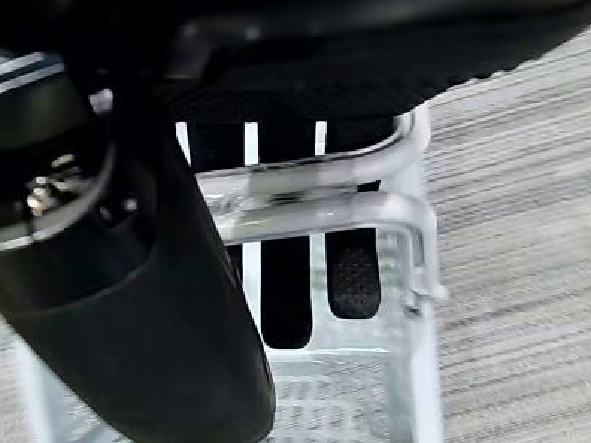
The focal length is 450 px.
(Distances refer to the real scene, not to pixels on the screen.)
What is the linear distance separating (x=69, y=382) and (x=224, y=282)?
0.025 m

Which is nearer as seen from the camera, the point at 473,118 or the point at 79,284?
the point at 79,284

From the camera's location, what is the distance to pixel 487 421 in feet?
1.872

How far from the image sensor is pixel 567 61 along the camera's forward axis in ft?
2.208

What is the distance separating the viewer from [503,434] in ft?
1.862

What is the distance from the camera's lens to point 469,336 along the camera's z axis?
593 mm

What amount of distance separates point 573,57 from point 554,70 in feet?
0.108

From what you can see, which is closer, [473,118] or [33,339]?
[33,339]

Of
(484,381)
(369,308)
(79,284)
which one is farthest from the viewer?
(484,381)

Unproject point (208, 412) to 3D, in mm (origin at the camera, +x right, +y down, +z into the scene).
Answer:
(-13, 29, 66)

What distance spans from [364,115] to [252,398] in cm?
5.5

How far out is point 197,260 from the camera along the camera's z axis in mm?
55

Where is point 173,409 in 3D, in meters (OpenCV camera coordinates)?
(-0.018, 0.027, 0.062)

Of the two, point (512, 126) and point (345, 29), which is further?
point (512, 126)

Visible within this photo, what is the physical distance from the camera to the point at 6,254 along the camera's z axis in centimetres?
4.2

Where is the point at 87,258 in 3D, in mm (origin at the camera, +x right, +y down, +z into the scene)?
(-22, 4, 45)

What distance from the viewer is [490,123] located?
65.3 cm

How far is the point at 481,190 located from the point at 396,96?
1.990 ft

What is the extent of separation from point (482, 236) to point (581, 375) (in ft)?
0.689

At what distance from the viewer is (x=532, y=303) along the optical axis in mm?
603

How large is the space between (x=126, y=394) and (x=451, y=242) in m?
0.605

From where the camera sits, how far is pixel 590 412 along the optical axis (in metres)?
0.576

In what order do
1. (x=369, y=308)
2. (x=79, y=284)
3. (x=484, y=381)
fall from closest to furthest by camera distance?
(x=79, y=284)
(x=369, y=308)
(x=484, y=381)
